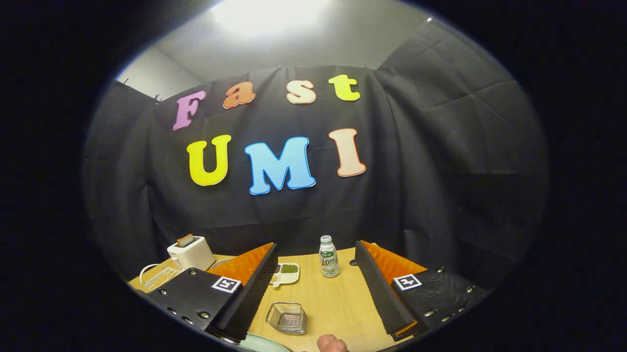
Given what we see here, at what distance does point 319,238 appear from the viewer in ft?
2.577

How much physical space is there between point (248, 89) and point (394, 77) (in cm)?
90.4

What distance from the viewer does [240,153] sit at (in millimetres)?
752

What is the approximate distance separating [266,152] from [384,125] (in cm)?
67.0

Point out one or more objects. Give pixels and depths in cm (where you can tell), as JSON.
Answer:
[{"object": "bottle", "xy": [328, 256], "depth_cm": 45.0}, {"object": "toaster", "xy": [190, 253]}, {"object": "food tray", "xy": [285, 273], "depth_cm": 49.6}, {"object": "small wire basket", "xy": [287, 318]}, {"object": "plate", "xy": [261, 343]}, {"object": "table", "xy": [338, 303]}]

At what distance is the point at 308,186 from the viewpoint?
0.789 metres

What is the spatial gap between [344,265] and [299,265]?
0.182 metres

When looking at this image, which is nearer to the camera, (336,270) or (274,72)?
(336,270)

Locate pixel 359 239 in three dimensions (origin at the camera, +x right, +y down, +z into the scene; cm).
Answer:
(22.9, 36.1, 80.2)

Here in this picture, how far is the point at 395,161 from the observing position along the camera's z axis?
2.620 feet

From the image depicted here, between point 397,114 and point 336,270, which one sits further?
point 397,114

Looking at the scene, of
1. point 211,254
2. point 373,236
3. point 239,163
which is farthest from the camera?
point 373,236

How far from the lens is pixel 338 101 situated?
81.6 centimetres

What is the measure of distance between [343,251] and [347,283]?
24.8cm

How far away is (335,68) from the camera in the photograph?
82.3cm

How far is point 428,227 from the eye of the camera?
2.051ft

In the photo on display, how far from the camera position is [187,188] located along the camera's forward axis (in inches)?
27.72

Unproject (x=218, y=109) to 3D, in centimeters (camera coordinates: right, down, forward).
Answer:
(-59.8, -50.0, 73.2)
